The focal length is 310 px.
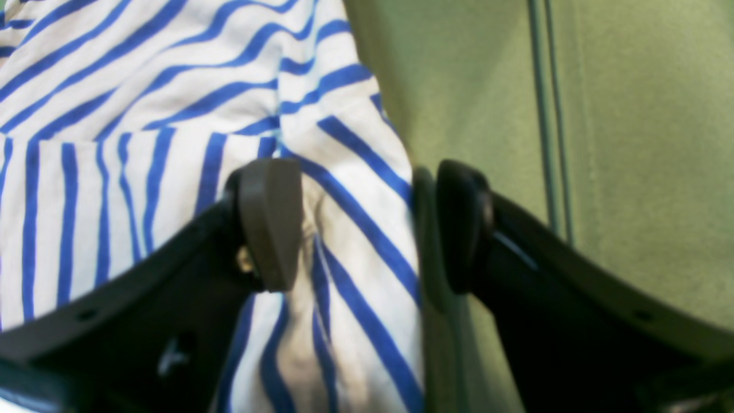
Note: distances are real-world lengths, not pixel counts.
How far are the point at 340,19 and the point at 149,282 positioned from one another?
120 mm

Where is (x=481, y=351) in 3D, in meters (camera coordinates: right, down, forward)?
(0.039, 0.050, 0.109)

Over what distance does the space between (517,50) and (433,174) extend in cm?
6.0

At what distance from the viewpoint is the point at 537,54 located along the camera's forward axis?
0.123 metres

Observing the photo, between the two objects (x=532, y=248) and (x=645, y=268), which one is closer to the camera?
(x=532, y=248)

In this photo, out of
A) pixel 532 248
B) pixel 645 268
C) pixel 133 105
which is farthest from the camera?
pixel 133 105

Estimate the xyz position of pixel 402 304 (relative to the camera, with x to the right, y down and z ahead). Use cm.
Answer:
(1.2, 3.4, 10.8)

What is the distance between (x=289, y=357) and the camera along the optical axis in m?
0.109

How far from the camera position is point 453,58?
0.129 m

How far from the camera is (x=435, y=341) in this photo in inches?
4.41

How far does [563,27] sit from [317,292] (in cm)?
14.0

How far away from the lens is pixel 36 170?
0.457 feet

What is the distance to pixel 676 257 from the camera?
0.107 meters

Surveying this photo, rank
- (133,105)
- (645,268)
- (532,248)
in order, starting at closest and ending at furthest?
1. (532,248)
2. (645,268)
3. (133,105)

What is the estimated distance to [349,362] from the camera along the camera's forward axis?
0.105 m

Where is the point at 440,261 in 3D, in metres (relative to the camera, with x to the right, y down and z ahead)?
(0.026, 0.020, 0.115)

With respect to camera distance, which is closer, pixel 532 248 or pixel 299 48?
pixel 532 248

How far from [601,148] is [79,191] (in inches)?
8.52

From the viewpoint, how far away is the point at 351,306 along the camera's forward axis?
0.360ft

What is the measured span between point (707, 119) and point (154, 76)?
221 millimetres

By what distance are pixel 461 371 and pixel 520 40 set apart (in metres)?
0.129

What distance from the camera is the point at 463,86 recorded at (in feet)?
0.417

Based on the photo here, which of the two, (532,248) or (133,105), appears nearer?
(532,248)
